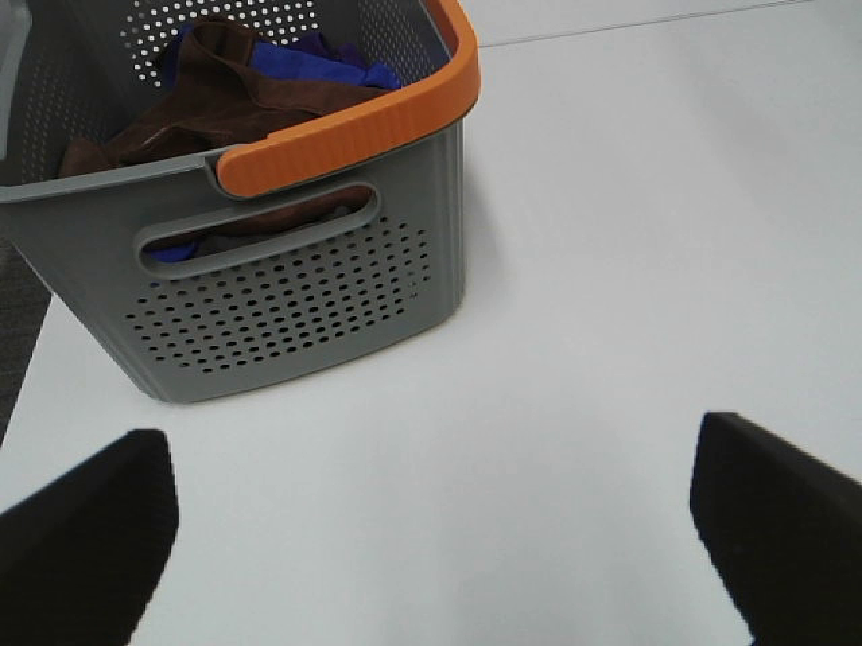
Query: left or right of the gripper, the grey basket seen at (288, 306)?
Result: left
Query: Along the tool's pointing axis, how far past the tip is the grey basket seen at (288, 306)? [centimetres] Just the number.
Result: 25.3
